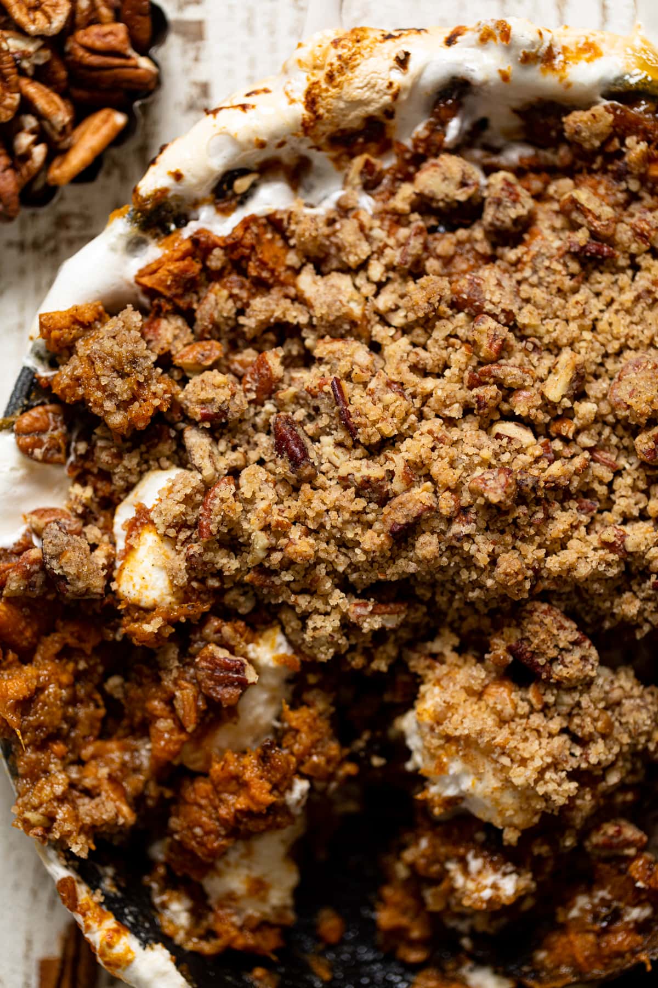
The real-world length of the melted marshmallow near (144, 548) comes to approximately 4 cm.
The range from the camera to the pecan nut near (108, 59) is 46 cm.
